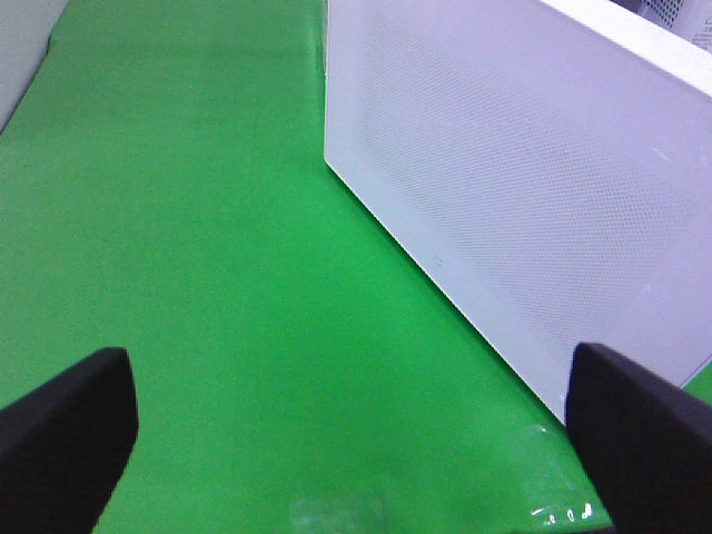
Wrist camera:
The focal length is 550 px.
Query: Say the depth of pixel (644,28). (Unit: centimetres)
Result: 25.6
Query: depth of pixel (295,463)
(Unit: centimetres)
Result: 36.9
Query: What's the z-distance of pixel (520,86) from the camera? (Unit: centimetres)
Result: 30.4
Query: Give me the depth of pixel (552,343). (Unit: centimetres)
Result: 36.3
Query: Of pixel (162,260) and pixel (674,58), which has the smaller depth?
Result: pixel (674,58)
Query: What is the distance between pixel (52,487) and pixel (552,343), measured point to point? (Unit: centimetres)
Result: 32.8
